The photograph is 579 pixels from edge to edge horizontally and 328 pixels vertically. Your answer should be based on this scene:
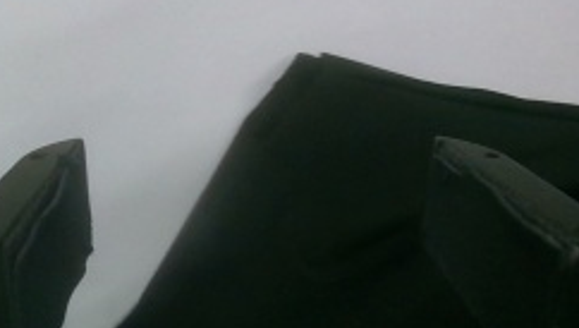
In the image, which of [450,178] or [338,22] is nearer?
[450,178]

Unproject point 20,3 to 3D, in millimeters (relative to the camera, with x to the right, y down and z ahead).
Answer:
(-104, -62, 186)

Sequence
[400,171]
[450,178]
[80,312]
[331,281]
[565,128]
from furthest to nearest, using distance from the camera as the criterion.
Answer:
[565,128] > [400,171] > [331,281] > [80,312] > [450,178]

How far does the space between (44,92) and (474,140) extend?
0.514ft

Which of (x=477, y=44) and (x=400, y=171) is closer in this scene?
(x=400, y=171)

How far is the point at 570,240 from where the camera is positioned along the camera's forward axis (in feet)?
0.232

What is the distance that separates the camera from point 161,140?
0.173 metres

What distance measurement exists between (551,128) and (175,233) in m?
0.148

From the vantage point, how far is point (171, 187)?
6.51 inches

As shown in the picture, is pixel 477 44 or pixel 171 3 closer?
pixel 171 3

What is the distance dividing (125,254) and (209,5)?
10.9 centimetres

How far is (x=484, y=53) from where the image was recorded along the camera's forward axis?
0.229 m

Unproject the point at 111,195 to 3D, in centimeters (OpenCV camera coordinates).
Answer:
(-5.7, 1.0, 15.9)

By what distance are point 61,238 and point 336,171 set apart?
0.113 metres

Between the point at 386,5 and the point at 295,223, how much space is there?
11.4 centimetres

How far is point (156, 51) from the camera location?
7.48 inches

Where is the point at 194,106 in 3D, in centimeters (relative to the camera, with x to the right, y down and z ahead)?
(-3.4, -2.0, 18.3)

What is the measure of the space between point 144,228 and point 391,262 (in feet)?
0.254

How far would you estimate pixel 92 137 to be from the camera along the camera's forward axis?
16.7 centimetres

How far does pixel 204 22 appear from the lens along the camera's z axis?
0.664 ft

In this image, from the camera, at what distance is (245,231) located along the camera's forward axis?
0.164 m

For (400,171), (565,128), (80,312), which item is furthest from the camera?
(565,128)

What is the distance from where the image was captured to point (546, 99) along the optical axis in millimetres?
224
